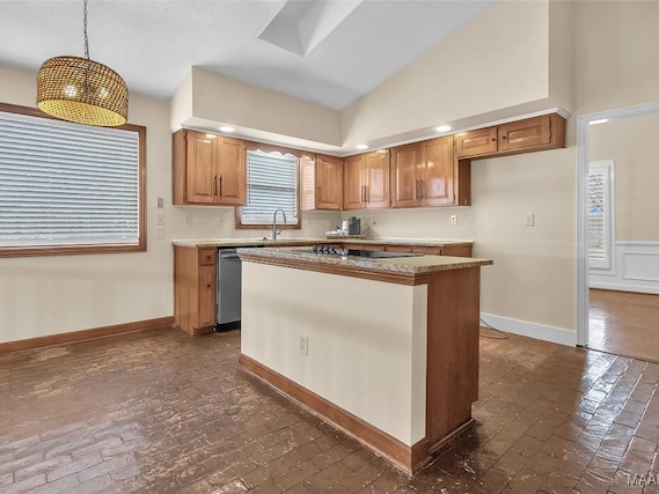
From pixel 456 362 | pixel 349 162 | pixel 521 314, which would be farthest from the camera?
pixel 349 162

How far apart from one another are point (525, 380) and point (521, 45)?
9.03ft

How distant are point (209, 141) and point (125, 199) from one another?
1.08m

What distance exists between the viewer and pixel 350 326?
201 cm

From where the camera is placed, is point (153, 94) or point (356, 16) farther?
point (153, 94)

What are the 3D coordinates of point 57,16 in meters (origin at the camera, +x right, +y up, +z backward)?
(-2.05, 1.74, -2.82)

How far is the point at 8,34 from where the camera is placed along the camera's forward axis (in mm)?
2894

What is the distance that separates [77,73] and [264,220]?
10.3ft

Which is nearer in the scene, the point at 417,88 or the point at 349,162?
the point at 417,88

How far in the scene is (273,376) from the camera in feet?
8.45

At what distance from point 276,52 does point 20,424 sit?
11.6ft

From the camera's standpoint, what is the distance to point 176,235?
14.1 feet

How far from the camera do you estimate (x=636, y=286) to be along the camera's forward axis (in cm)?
600

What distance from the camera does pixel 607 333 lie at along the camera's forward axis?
3.85 meters

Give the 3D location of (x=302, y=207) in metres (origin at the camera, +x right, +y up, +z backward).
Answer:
(-0.38, 0.56, -5.33)

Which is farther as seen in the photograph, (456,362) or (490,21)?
(490,21)

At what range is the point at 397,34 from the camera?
3.66m

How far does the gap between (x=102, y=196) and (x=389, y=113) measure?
3260 mm

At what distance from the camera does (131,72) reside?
11.7ft

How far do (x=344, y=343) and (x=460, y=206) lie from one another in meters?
2.85

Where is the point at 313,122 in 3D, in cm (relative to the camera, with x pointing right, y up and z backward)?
(-21, 159, -473)

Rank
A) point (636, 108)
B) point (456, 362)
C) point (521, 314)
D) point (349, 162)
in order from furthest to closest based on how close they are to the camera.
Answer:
1. point (349, 162)
2. point (521, 314)
3. point (636, 108)
4. point (456, 362)

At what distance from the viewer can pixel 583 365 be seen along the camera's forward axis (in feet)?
9.90
